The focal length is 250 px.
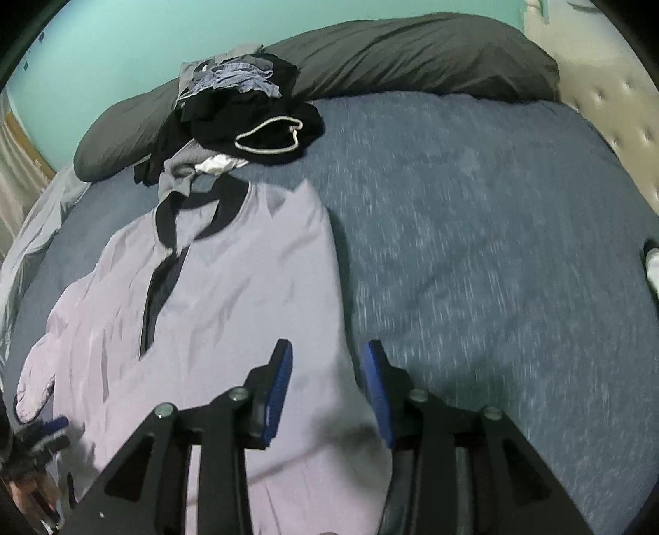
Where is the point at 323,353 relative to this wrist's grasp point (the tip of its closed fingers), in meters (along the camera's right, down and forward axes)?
(-0.005, 0.017, 0.050)

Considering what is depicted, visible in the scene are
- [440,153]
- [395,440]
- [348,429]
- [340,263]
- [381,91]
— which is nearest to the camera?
[395,440]

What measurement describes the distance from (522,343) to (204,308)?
319 millimetres

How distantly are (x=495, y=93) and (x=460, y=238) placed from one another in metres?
0.564

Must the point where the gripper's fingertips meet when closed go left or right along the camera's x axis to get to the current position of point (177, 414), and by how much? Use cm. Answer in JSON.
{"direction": "left", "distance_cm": 5.2}

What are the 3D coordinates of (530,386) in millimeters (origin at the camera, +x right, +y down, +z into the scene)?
(181, 96, 156)

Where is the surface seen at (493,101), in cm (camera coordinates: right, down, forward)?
(43.6, -47.1, 43.1)

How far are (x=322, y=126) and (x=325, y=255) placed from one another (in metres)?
0.363

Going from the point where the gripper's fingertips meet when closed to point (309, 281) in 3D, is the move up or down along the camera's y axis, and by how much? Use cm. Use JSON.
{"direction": "up", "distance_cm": 3.5}

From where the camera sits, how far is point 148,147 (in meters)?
0.573

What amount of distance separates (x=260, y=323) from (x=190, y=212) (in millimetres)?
247

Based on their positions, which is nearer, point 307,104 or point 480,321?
point 480,321

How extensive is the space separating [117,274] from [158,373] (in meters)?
0.206

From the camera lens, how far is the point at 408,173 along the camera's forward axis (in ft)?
1.051

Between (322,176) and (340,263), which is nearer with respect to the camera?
(340,263)

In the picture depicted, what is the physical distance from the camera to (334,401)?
0.158 metres

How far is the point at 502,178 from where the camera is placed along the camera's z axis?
28.5cm

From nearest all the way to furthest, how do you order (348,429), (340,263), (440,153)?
(348,429) → (340,263) → (440,153)

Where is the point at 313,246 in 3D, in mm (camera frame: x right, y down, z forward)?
(-14, -32, 242)

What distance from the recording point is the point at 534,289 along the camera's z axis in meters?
0.199

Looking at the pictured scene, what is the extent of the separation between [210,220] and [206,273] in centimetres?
10.2

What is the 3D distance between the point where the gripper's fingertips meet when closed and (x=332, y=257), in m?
0.113

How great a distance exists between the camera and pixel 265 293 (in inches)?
9.06

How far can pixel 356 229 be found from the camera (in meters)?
0.283

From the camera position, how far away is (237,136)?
393 mm

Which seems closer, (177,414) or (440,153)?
(177,414)

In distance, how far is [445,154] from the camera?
33.3 cm
